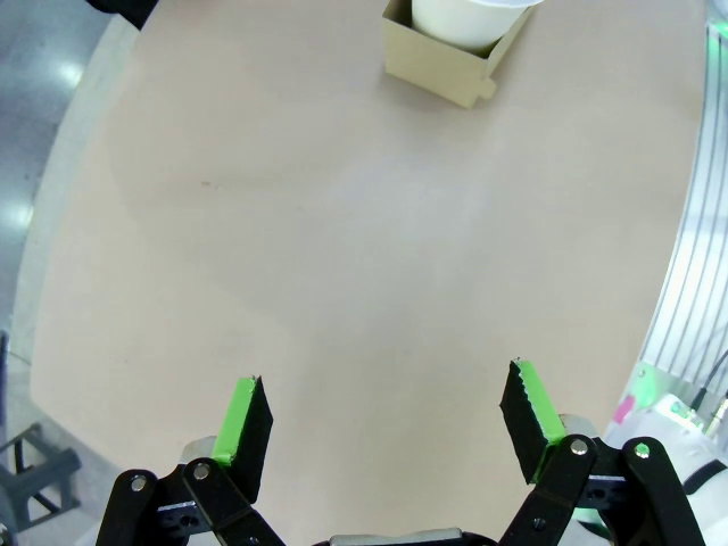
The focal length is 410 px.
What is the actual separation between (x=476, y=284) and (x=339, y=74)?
0.728 ft

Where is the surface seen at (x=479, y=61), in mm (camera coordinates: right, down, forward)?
(78, -147, 246)

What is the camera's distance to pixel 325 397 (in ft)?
1.144

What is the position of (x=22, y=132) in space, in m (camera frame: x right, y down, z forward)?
(-1.591, -0.682, 1.353)

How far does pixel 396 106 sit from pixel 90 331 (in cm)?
38.0

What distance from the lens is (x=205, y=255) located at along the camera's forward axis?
0.354 m

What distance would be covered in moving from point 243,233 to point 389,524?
0.305 m

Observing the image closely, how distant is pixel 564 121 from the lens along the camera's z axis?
32.5 cm

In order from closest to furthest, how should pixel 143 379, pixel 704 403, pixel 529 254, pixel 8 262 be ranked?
pixel 529 254 < pixel 143 379 < pixel 704 403 < pixel 8 262

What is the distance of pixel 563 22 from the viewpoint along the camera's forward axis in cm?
32.1

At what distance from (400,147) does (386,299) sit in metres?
0.130

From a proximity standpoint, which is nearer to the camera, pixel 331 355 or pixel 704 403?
pixel 331 355

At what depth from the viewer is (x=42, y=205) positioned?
1357 mm

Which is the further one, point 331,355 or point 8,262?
point 8,262

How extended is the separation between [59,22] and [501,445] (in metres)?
2.369

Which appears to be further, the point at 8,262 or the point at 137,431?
the point at 8,262

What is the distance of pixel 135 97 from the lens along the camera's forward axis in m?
0.358

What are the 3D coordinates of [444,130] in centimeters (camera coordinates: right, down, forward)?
(6.9, -12.8, 33.5)

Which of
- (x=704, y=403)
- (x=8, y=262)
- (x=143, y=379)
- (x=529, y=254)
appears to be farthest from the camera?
(x=8, y=262)

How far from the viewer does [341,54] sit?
340 mm

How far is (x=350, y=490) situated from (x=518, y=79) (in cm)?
40.9

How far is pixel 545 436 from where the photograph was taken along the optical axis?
0.098 meters

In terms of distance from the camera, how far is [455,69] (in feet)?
0.897
